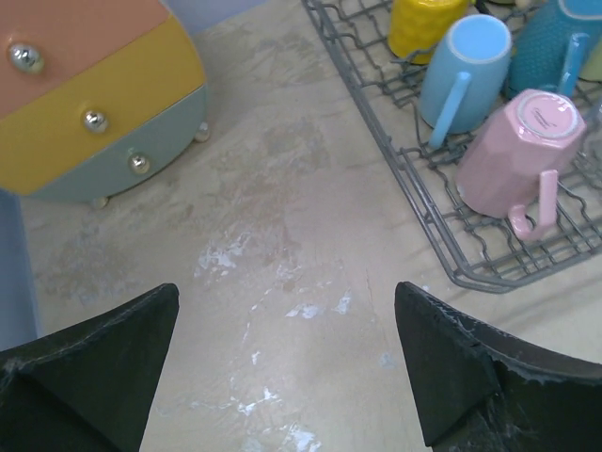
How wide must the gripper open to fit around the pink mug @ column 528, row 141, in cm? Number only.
7.9
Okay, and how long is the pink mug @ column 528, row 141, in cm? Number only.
12.8
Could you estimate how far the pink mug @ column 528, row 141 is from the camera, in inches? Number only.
11.5
